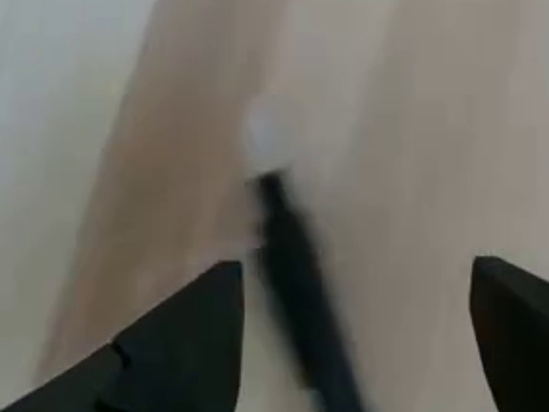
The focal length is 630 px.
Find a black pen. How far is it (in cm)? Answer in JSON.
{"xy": [301, 301], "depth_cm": 12.7}
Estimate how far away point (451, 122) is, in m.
0.133
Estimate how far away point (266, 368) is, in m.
0.126
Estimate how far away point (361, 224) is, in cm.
12.9
